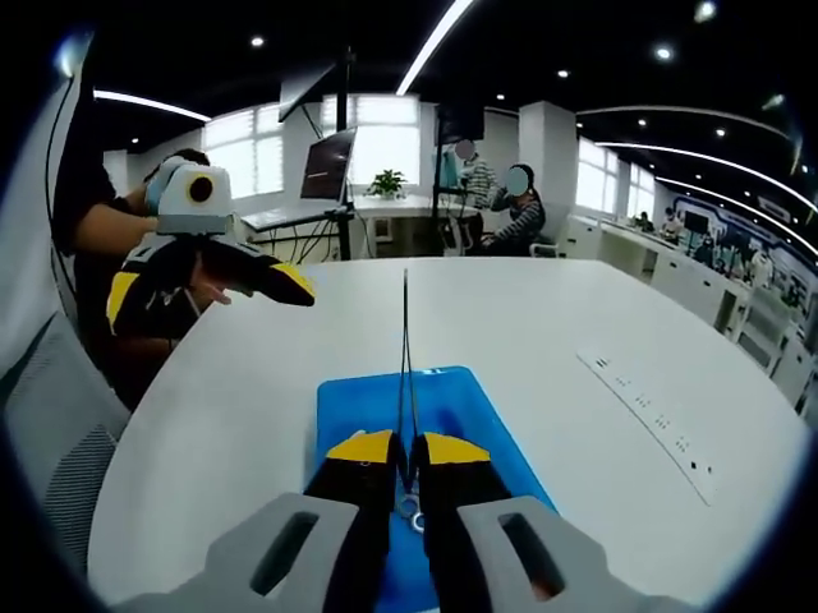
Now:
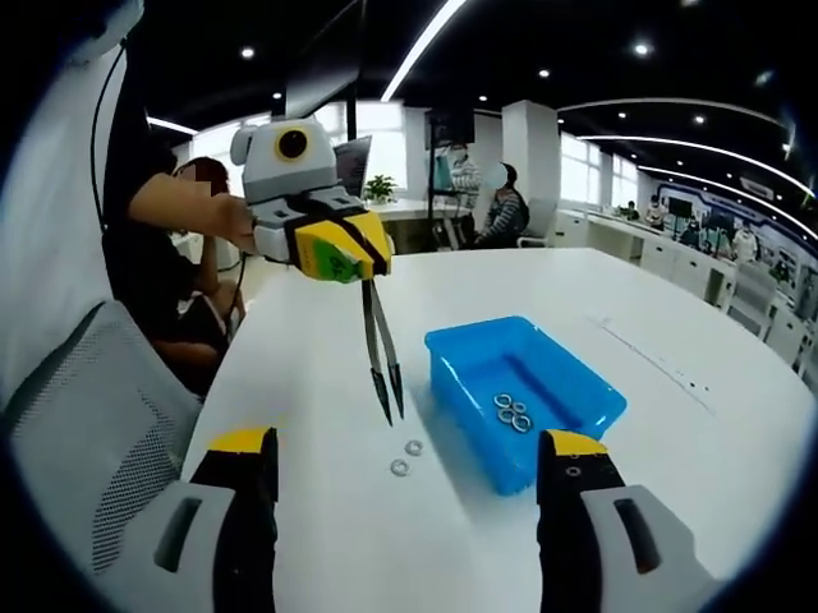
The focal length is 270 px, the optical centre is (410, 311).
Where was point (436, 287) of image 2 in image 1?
[397, 302]
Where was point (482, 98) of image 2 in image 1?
[500, 97]
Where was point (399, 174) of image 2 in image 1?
[410, 169]
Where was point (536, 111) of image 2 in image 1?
[554, 113]
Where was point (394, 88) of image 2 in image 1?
[409, 83]
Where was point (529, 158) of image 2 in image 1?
[545, 162]
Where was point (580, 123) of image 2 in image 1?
[599, 128]
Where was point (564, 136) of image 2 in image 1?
[582, 140]
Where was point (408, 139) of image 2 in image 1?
[422, 135]
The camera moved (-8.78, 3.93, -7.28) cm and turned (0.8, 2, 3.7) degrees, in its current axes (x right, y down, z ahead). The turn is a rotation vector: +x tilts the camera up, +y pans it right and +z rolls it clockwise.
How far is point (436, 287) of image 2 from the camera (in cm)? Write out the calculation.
Match in image 1: (397, 302)
Lens distortion: small
Corrected for the turn = (397, 302) rotated by (-0.8, -2, -3.7) degrees = (387, 307)
Parallax in x = 387 − 436 = -49 px
Pixels from centre = 387 − 410 = -23 px
Depth = (focal length × move right − pixels from centre × move ahead) / parallax = (270 × (-8.78) − (-23) × (-7.28)) / (-49) = (-2370.6 − 167.44) / (-49) = -2538.04 / (-49) = 51.8 cm
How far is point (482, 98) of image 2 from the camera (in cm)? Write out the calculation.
Match in image 1: (500, 97)
Lens distortion: too large to triangulate
Depth by eye ≈ 333.9 cm
